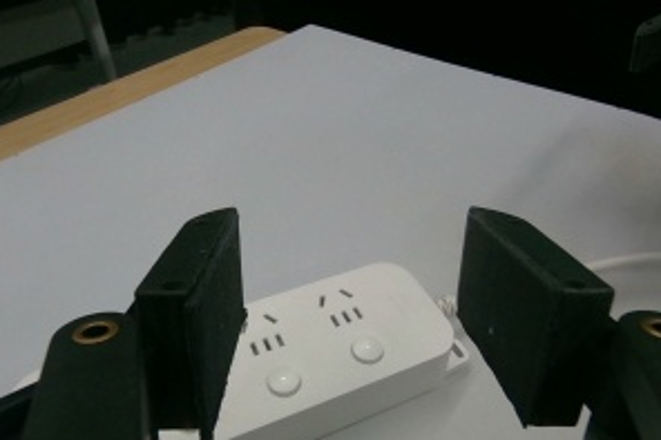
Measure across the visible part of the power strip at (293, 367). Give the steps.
Actual size ~ 7.2 cm
Opposite edges: (265, 300), (321, 434)
Apparent size = sqrt((321 - 265)**2 + (434 - 300)**2) = 145 px
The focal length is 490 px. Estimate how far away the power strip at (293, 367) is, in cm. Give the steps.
Distance from the camera = focal length * actual size / apparent size = 490 * 7.2 / 145 = 24.3 cm
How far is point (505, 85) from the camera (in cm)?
49.7
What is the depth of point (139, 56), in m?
2.16
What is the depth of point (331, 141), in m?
0.42
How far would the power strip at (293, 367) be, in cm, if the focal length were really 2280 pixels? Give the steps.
Distance from the camera = focal length * actual size / apparent size = 2280 * 7.2 / 145 = 113.2 cm
